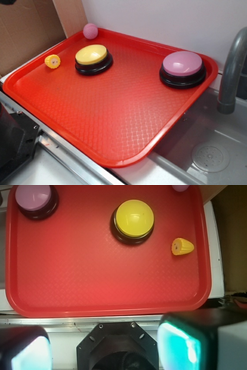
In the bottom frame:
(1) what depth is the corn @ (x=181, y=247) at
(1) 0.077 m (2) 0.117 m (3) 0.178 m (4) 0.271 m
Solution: 4
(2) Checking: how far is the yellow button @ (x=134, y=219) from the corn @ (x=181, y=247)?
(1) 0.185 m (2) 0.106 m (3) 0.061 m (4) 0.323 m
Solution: 2
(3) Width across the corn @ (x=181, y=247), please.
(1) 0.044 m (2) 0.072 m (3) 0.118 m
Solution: 1
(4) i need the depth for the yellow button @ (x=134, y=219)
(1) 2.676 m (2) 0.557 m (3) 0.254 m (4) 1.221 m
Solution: 3
